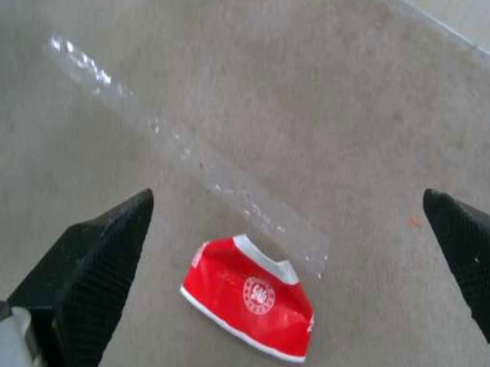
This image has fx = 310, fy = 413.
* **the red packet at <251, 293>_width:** 10 centimetres
